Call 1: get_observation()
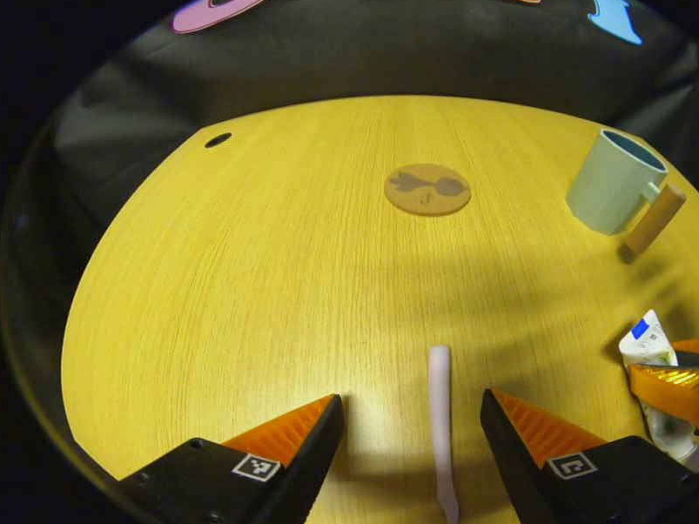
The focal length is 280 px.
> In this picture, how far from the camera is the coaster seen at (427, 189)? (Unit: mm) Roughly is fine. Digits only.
232
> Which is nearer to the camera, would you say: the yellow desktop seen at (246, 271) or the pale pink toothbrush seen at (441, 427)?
pale pink toothbrush
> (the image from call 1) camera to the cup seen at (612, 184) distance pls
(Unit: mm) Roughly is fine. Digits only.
147
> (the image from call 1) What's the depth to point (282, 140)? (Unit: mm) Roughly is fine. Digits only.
338
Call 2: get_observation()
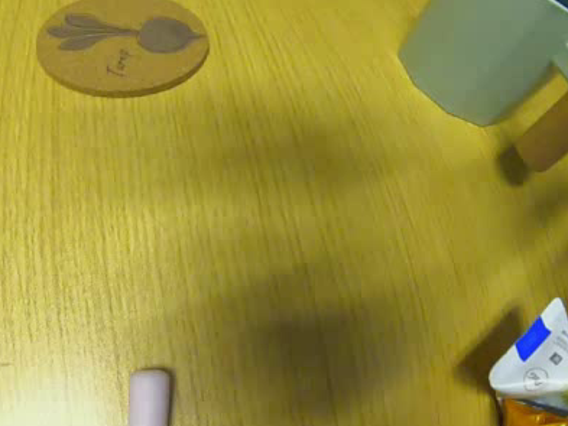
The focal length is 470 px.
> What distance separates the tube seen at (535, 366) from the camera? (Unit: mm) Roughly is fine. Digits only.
136
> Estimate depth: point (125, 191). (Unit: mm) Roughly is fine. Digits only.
156
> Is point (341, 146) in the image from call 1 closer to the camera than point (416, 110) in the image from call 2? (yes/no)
No.
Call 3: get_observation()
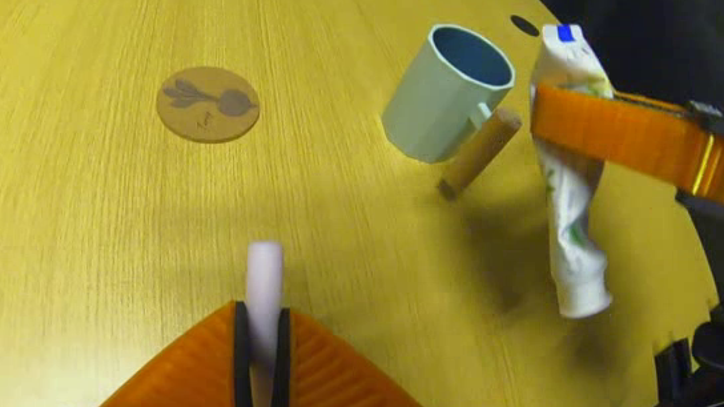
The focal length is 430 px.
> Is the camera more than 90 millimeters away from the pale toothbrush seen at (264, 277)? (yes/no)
Yes.
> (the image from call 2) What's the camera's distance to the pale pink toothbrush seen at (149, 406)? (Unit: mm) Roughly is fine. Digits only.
124
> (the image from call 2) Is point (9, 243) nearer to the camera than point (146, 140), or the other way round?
point (9, 243)
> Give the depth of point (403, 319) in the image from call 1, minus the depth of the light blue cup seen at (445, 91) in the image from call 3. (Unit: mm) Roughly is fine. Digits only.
-132
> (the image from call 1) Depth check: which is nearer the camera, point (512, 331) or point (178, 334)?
point (512, 331)
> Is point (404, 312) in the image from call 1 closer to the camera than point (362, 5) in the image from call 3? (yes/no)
Yes.
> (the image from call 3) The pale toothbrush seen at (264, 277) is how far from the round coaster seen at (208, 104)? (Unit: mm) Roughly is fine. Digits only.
219
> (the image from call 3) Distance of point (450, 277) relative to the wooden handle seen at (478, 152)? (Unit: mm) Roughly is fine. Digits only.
105
